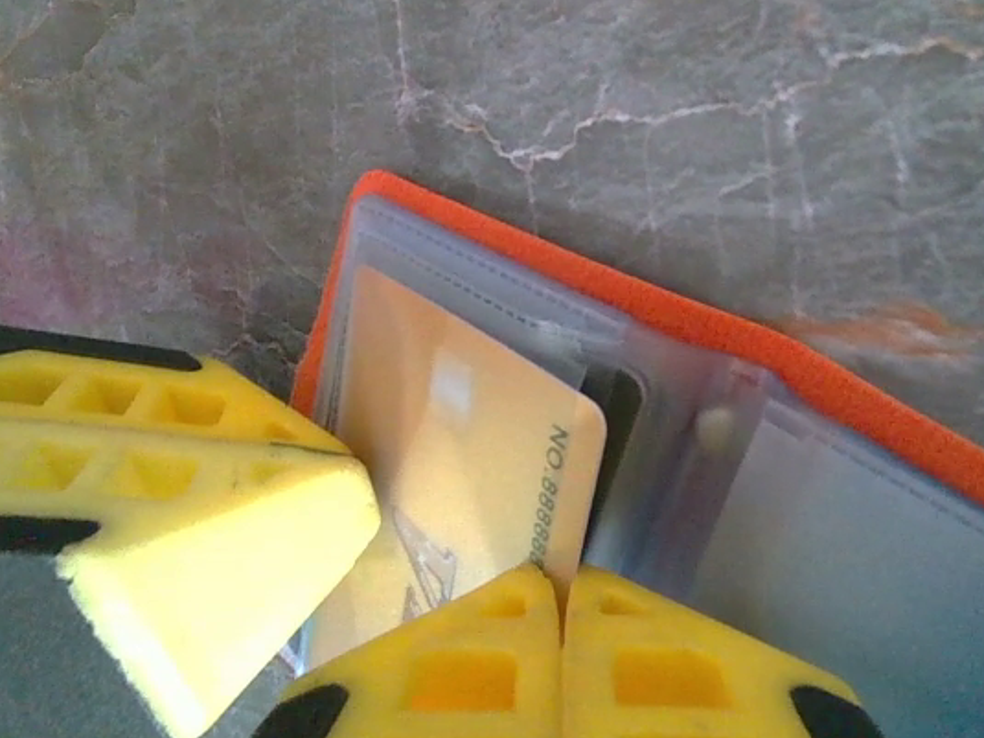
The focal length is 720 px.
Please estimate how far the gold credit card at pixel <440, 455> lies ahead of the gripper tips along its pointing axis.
About 2.0 centimetres, forward only.
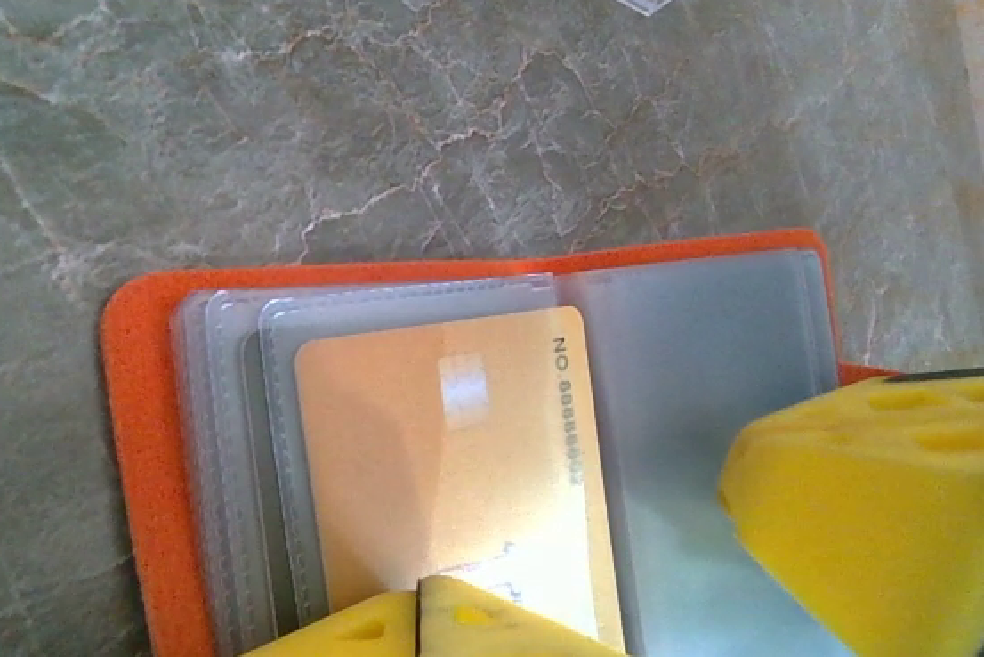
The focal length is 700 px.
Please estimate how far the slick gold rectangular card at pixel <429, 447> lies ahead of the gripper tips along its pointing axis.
About 1.4 centimetres, forward only.
